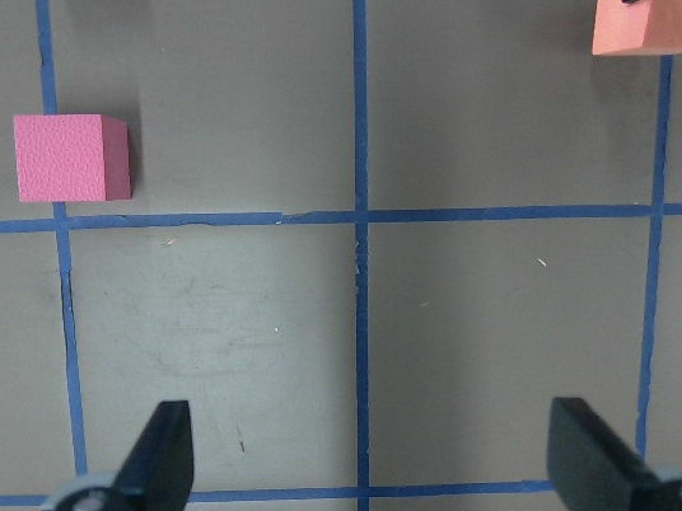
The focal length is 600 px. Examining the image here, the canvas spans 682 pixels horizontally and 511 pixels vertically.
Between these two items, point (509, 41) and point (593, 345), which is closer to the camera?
point (509, 41)

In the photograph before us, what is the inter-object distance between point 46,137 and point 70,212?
82 mm

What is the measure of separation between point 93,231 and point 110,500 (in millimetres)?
410

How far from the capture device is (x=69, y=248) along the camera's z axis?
1.553 feet

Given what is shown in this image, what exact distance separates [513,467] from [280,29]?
0.41 m

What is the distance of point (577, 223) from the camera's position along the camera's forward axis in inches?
19.20

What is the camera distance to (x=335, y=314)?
1.607 feet

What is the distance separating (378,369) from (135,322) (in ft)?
0.67

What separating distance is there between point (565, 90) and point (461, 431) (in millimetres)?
292

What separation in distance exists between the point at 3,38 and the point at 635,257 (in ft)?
1.74

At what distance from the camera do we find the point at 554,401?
0.14 meters

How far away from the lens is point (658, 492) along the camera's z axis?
105mm

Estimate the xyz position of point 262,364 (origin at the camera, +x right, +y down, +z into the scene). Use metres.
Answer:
(-0.065, 0.091, 0.493)

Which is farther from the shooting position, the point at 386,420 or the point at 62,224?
the point at 386,420

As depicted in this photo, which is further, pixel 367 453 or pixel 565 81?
pixel 367 453

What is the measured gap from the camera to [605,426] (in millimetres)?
127

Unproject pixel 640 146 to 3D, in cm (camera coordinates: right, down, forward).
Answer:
(23.9, -8.7, 48.1)

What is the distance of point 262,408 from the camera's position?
0.50 metres

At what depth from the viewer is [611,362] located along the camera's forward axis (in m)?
0.51

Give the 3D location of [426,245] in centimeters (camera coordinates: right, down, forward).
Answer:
(7.0, -0.8, 48.5)

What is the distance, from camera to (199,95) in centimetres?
46.2
